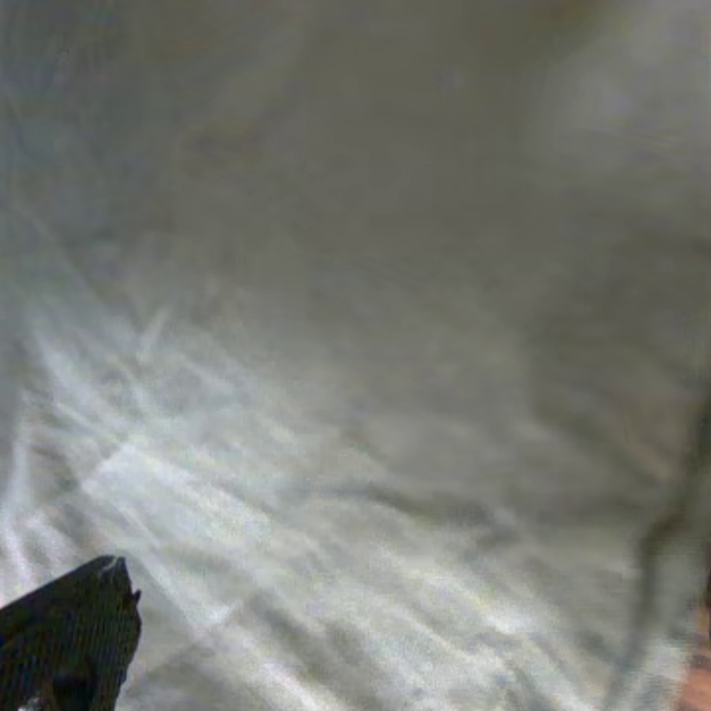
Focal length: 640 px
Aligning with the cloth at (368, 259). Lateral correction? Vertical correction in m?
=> left 0.012 m / up 0.035 m
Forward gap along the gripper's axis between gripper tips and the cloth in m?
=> around 0.052 m
